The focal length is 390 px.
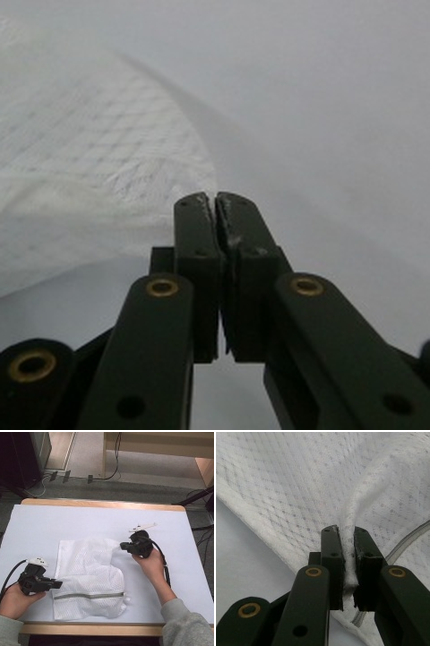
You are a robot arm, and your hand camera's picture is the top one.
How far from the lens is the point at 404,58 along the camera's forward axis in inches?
7.46

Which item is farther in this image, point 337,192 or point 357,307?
point 337,192

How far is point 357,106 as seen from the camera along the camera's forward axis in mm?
179

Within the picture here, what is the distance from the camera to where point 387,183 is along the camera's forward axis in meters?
0.161

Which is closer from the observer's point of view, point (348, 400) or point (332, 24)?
point (348, 400)

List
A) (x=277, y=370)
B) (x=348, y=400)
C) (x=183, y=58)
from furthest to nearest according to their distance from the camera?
(x=183, y=58)
(x=277, y=370)
(x=348, y=400)

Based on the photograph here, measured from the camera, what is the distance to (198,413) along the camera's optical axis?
12.8cm

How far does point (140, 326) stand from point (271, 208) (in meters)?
0.106

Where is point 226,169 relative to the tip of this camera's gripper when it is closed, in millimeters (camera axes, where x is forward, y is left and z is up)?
(57, -4, 28)

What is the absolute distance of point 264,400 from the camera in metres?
0.128

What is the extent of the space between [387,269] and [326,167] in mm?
48

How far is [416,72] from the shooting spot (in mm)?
185

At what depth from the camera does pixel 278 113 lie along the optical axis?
0.181m

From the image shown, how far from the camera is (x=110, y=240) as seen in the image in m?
0.153

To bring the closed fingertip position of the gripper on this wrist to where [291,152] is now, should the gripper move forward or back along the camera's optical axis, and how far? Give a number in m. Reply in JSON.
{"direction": "forward", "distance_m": 0.059}

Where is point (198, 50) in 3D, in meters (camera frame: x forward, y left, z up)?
(0.205, 0.009, 0.086)

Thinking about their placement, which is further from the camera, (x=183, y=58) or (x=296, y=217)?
(x=183, y=58)

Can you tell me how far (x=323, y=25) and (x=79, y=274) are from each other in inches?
6.76

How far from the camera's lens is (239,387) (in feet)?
0.428

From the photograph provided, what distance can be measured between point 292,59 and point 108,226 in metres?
0.122

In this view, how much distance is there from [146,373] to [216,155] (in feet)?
0.427

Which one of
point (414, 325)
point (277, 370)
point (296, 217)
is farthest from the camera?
point (296, 217)

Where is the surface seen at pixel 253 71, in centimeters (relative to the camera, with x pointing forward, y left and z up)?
(19.5, -1.9, 7.2)

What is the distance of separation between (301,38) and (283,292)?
168 mm

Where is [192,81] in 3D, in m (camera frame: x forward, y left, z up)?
(0.195, 0.012, 0.067)

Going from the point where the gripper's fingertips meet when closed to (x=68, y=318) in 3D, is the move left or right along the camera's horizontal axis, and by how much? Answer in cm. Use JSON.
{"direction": "left", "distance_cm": 5.4}

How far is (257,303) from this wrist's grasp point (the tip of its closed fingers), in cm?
3.3
